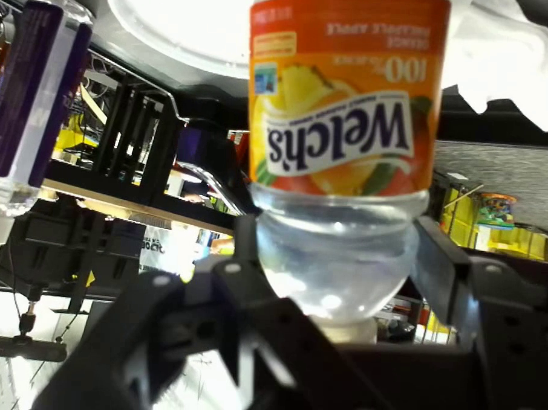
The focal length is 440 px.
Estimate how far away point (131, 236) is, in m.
3.71
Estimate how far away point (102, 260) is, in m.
3.54
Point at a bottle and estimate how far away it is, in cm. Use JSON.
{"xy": [348, 30], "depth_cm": 11.8}
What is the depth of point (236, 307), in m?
0.10
